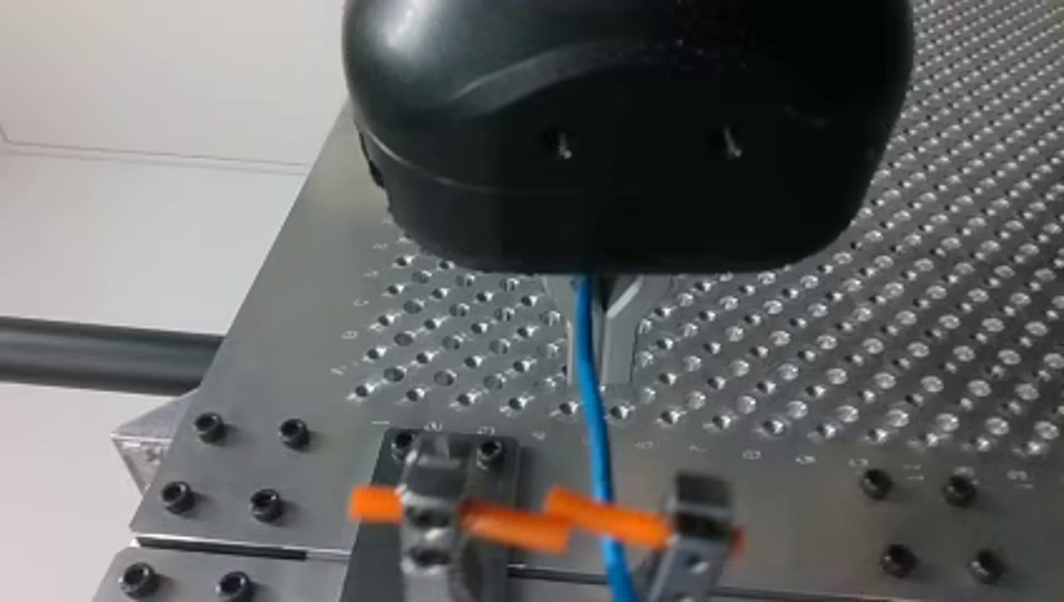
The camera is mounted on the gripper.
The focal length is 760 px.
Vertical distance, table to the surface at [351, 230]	0.0 inches
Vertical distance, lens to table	9.1 inches
